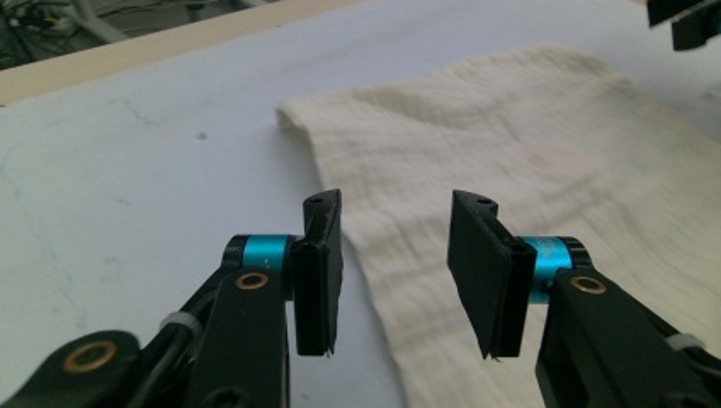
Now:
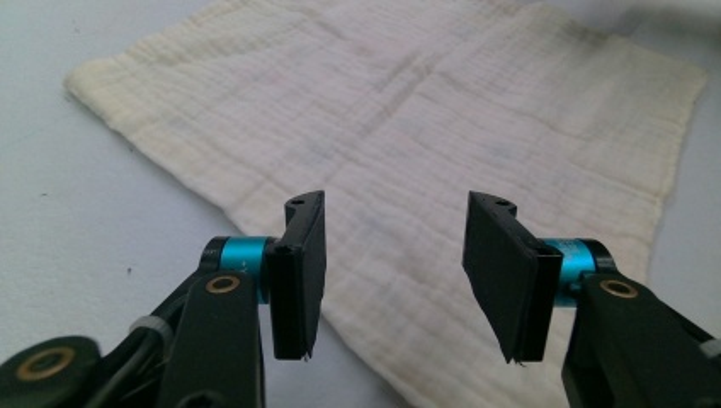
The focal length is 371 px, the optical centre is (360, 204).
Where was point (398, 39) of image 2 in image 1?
[629, 203]
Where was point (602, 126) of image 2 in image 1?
out of view
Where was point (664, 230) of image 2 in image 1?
out of view
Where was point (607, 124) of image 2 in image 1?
out of view
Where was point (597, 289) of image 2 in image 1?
on the gripper
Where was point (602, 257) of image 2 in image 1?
on the gripper
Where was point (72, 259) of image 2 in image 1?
out of view
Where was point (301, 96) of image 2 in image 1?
hidden
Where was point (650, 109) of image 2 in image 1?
out of view
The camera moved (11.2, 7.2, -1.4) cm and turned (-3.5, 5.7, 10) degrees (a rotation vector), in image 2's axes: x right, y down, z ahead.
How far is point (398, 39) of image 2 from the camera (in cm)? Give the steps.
Match in image 1: (629, 203)
Lens distortion: small
Corrected for the turn = (629, 203) rotated by (3.5, -5.7, -10) degrees = (572, 140)
Disparity in x = 572 - 398 = 174 px
Pixels from centre = 572 - 360 = 212 px
Depth = (focal length * move right - pixels from centre * move ahead) / disparity = (371 * 11.2 - 212 * (-1.4)) / 174 = (4155.2 - (-296.8)) / 174 = 4452 / 174 = 25.6 cm
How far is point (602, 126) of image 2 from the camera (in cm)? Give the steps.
Match in image 1: out of view, so can't triangulate
Depth by eye ~ 21.2 cm
